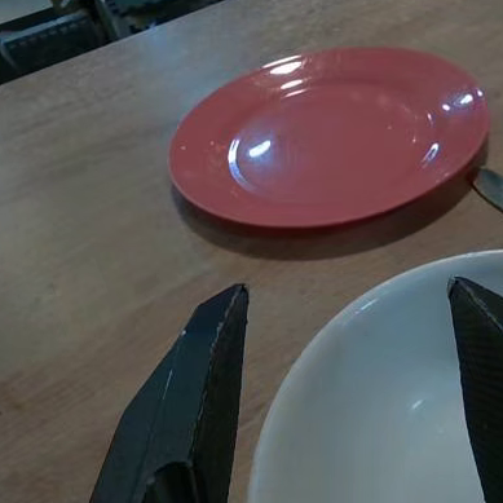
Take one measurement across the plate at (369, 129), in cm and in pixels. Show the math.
Real size ≈ 19.4 cm
Edges: (170, 166), (486, 109)
Apparent size = √((486 − 170)² + (166 − 109)²) = 321 px
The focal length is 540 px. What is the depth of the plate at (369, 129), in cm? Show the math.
Depth = focal length × real size / apparent size = 540 × 19.4 / 321 = 32.6 cm
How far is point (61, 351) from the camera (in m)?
0.26
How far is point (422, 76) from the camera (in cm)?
36.9
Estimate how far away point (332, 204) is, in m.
0.29
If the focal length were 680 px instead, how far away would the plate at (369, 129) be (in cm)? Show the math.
Depth = focal length × real size / apparent size = 680 × 19.4 / 321 = 41.1 cm
